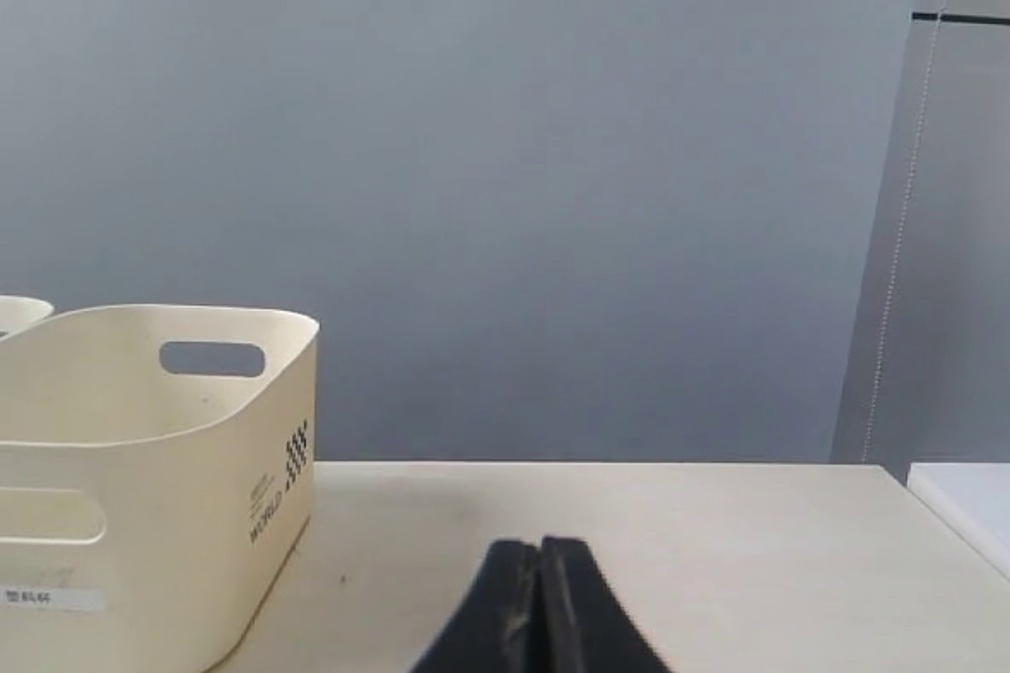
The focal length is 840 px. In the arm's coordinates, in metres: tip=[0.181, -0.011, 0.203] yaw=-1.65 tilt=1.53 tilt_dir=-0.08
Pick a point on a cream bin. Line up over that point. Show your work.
Cream bin: at (156, 514)
Going straight down, the gripper lands: below the picture
Gap right in the picture ≈ -0.176 m
Gap up in the picture ≈ 0.246 m
Picture right, in the arm's axes = (cos(yaw), sin(yaw)) = (cos(-1.65), sin(-1.65)) = (-0.079, -0.997)
Picture up, in the arm's axes = (-sin(yaw), cos(yaw)) = (0.997, -0.079)
Move = gap right × picture right + gap up × picture up = -0.176 × (-0.079, -0.997) + 0.246 × (0.997, -0.079) = (0.259, 0.156) m
Target = tip + move = (0.181, -0.011) + (0.259, 0.156) = (0.440, 0.145) m
Length of the move = √(0.259² + 0.156²) = 0.302 m
Lined up to begin with (within 0.02 m)? 0.302 ≥ 0.02, so no
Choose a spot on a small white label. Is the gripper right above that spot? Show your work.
Small white label: at (50, 598)
Going straight down, the gripper lands: below the picture
Gap right in the picture ≈ -0.231 m
Gap up in the picture ≈ 0.241 m
Picture right, in the arm's axes = (cos(yaw), sin(yaw)) = (cos(-1.65), sin(-1.65)) = (-0.079, -0.997)
Picture up, in the arm's axes = (-sin(yaw), cos(yaw)) = (0.997, -0.079)
Move = gap right × picture right + gap up × picture up = -0.231 × (-0.079, -0.997) + 0.241 × (0.997, -0.079) = (0.259, 0.211) m
Target = tip + move = (0.181, -0.011) + (0.259, 0.211) = (0.440, 0.200) m
Length of the move = √(0.259² + 0.211²) = 0.334 m
Lined up (within 0.02 m)? 0.334 ≥ 0.02, so no
